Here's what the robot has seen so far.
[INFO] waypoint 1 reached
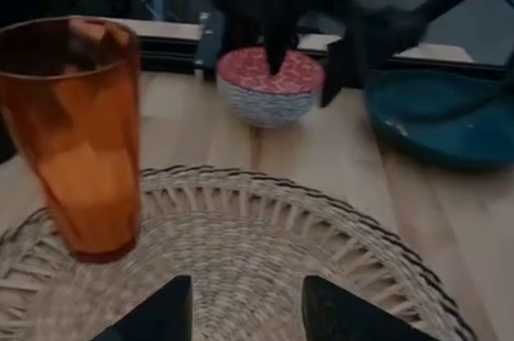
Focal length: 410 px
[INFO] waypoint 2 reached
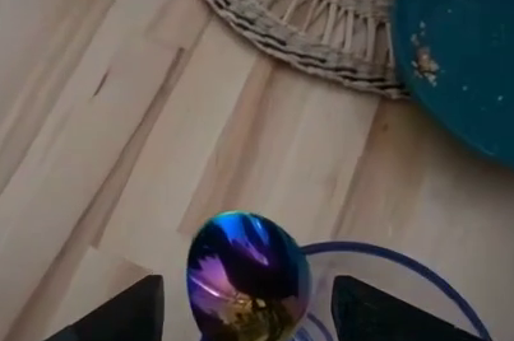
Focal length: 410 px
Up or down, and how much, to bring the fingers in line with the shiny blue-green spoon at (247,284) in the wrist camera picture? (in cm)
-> Up 0.4 cm
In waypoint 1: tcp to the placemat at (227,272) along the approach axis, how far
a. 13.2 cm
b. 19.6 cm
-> b
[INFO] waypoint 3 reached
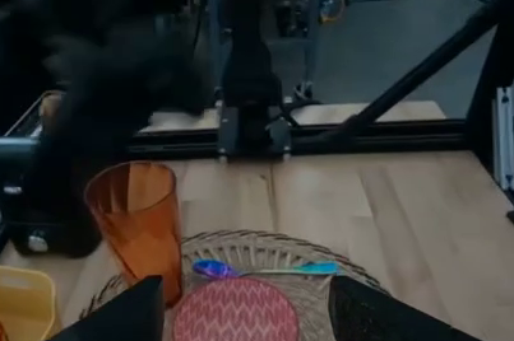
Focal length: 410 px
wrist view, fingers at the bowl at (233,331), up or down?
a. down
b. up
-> a
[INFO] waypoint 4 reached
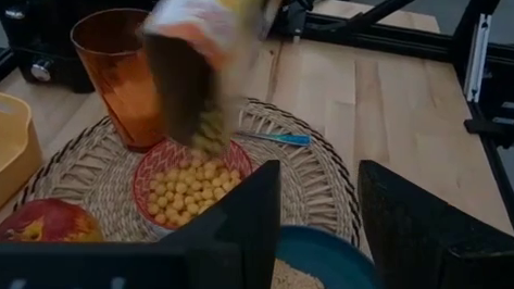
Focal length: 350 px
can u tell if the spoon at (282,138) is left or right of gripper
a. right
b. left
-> b
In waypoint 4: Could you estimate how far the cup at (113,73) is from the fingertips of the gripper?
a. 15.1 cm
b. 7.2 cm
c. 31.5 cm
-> c
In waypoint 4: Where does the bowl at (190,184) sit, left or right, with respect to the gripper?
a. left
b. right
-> a
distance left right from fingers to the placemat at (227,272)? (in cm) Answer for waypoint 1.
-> Left 0.3 cm
